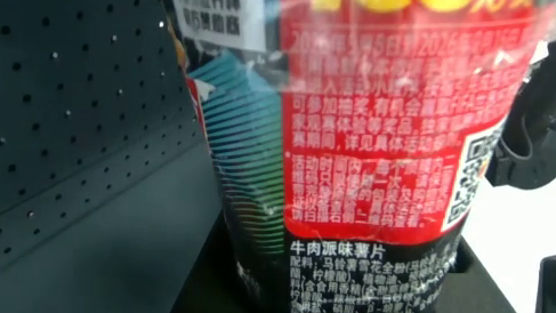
Point x=115, y=298 from point x=43, y=119, distance, in cm? 15.0 cm
Point x=62, y=238 from point x=15, y=238, distance, in cm? 4.0 cm
Point x=43, y=179 from point x=105, y=279, distance, in cm? 9.5 cm
I need to know which is nearer the camera, point x=105, y=279 or point x=49, y=48. point x=49, y=48
Camera-to-point x=115, y=298 range, in cm? 31.0 cm
